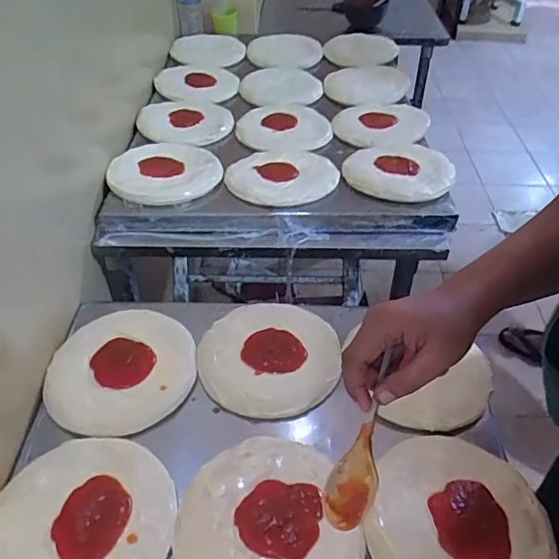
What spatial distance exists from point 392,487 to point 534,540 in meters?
0.15

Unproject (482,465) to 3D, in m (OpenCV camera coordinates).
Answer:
(0.239, 0.219, 0.602)

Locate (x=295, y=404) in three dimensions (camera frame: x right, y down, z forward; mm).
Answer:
(21, 163, 669)

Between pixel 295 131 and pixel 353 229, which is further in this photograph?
pixel 295 131

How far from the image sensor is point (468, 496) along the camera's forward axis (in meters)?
0.57

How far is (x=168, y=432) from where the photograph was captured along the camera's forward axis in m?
0.65

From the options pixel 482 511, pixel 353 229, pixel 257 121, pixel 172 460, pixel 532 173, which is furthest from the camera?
pixel 532 173

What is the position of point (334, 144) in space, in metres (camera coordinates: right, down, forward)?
(0.112, -0.278, 1.054)

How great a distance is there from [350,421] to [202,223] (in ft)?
1.36

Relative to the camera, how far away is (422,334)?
386 millimetres

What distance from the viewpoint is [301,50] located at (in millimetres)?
1409

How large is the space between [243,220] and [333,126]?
1.261ft

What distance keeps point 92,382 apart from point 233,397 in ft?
0.63

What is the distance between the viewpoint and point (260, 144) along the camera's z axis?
40.28 inches

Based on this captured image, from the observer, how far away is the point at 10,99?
4.153ft

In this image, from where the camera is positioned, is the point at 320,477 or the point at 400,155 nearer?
the point at 320,477

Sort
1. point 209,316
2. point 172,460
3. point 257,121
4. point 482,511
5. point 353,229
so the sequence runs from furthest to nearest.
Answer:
point 257,121 > point 353,229 > point 209,316 > point 172,460 > point 482,511

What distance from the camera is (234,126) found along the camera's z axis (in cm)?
110.5

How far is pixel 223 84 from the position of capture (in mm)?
1245

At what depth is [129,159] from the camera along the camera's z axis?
37.46 inches

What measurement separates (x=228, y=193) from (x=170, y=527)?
1.762ft

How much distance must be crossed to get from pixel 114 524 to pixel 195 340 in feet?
0.89

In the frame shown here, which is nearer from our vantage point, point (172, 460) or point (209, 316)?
point (172, 460)
